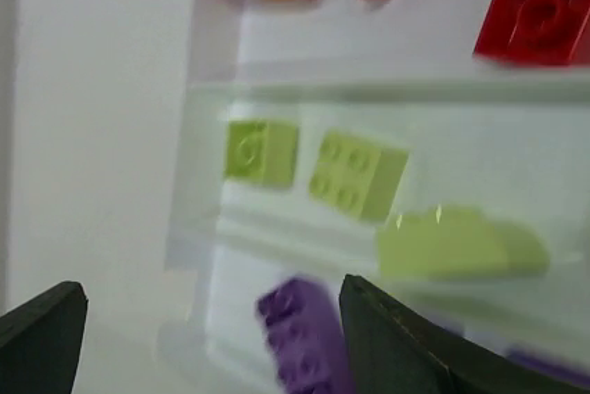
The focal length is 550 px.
If a horizontal line swept up the image from its bottom edge, which would it touch first, the purple lego located at (298, 312) or the lime brick located at (356, 176)?
1: the lime brick
2: the purple lego
Answer:
2
If this photo were rotated 180 degrees, which would then sit nearer the top edge, the purple lego located at (298, 312) or the lime brick located at (356, 176)?
1: the purple lego
2: the lime brick
Answer:
1
